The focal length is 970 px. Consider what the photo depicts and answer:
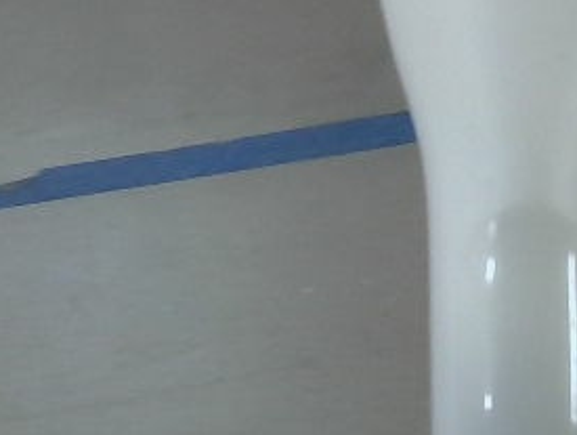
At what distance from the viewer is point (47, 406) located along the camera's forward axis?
0.334 meters

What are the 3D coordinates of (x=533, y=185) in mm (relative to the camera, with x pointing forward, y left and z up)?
(118, -30, 4)

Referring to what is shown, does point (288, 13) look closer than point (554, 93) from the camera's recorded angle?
No

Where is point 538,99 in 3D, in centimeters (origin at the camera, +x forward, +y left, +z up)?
(11.6, -3.0, 1.4)

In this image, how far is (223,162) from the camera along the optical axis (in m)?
0.300

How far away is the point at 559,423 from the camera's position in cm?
12.2

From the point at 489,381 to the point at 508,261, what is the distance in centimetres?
1.6

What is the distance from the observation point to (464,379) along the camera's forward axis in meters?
0.125

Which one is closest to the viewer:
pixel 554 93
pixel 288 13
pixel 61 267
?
pixel 554 93

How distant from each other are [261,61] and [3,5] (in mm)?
73

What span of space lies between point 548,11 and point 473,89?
1.3 centimetres

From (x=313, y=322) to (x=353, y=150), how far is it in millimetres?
59

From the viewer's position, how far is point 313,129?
0.962ft

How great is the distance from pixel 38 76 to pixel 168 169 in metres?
0.045

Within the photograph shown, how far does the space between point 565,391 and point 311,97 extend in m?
0.181

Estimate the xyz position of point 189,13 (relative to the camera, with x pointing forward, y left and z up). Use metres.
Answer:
(0.285, 0.028, 0.058)

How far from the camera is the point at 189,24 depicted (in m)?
0.286

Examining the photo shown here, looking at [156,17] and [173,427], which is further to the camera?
[173,427]

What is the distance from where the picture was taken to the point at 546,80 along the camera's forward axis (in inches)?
4.53

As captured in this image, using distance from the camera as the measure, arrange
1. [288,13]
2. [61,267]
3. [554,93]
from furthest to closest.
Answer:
[61,267] → [288,13] → [554,93]

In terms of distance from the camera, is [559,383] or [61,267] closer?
[559,383]

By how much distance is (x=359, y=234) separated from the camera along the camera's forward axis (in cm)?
30.3

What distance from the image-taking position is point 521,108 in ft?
0.381
